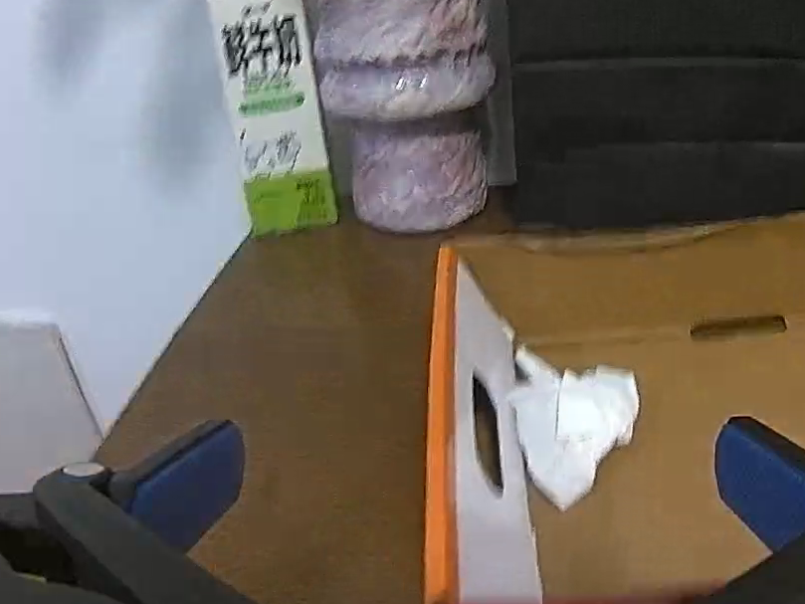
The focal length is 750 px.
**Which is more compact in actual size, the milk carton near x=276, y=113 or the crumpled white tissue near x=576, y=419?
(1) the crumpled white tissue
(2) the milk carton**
(1) the crumpled white tissue

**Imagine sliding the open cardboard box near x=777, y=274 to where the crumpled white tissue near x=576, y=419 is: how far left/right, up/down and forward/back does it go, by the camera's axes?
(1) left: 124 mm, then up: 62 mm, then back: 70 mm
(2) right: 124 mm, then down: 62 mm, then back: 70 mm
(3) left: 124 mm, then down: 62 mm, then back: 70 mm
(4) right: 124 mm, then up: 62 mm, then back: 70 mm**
(3) left: 124 mm, then down: 62 mm, then back: 70 mm

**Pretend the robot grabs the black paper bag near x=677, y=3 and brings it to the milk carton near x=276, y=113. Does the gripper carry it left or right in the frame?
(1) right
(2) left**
(2) left

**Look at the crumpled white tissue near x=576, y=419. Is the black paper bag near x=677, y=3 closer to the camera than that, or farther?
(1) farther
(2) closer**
(1) farther

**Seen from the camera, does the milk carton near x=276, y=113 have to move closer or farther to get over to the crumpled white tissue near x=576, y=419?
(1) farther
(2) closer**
(2) closer

